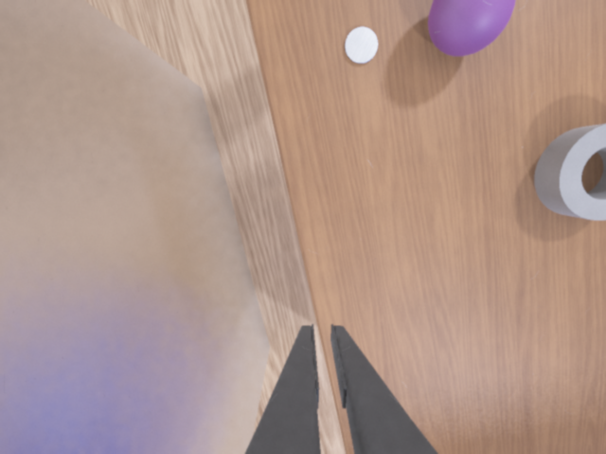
Sideways adjustment for the roll of tape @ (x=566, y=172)? -> Right by 5.9 inches.
Specify the displacement of the fingertips to the coin, resolved along the gripper's left-right, up-down and forward-back axes. -> Right by 1.1 inches / up by 5.2 inches / forward by 3.6 inches.
On which side, left or right, of the fingers is the ball? -> Right.
